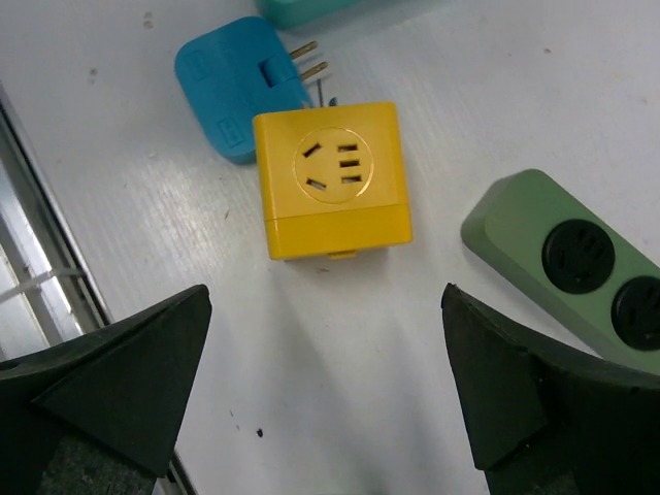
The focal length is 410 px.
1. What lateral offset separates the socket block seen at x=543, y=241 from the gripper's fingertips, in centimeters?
right 10.5 centimeters
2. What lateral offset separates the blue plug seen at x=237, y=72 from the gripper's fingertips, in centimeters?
left 4.6 centimeters
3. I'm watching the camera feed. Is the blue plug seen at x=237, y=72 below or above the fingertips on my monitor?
above
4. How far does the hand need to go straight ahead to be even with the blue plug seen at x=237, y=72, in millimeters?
115 millimeters
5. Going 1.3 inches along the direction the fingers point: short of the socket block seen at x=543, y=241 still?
yes
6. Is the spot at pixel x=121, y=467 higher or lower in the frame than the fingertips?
lower
